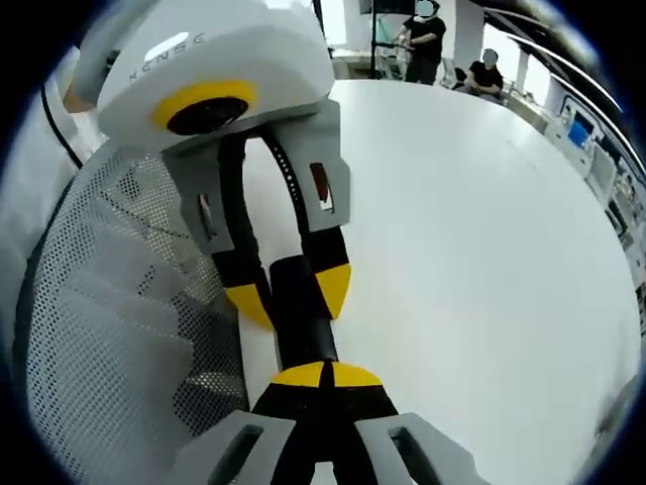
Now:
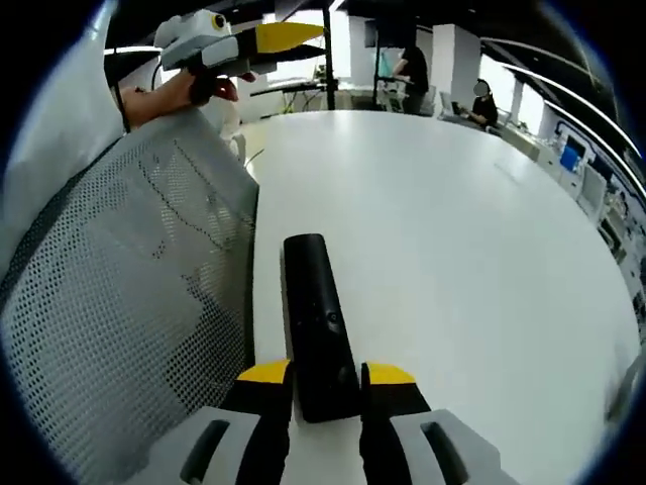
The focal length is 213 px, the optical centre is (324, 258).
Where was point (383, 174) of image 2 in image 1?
[386, 160]
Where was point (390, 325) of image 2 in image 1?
[389, 364]
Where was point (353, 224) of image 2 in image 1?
[351, 235]
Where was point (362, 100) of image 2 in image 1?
[360, 67]
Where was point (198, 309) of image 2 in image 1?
[190, 347]
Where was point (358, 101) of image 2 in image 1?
[356, 68]
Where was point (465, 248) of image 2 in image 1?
[479, 259]
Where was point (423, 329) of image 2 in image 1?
[424, 366]
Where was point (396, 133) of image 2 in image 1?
[399, 106]
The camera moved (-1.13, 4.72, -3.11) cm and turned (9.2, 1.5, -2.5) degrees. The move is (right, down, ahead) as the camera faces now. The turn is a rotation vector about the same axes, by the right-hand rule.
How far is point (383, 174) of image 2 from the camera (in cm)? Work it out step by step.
In image 1: (386, 160)
Lens distortion: too large to triangulate
Depth ≈ 30.3 cm
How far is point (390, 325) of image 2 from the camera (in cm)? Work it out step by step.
In image 1: (389, 364)
Lens distortion: too large to triangulate
Depth ≈ 15.3 cm
